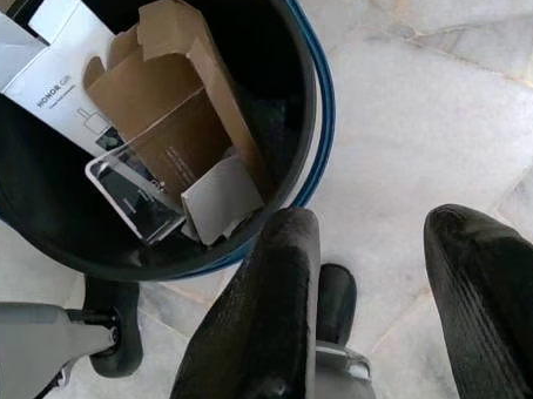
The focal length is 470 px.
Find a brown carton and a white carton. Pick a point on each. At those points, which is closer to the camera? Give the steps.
Brown carton: pixel (163, 87), depth ≈ 49.1 cm
White carton: pixel (36, 73), depth ≈ 40.7 cm
Compare the depths: 40.7 < 49.1
Answer: white carton
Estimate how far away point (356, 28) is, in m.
0.665
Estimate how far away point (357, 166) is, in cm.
64.3
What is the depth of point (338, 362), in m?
0.309
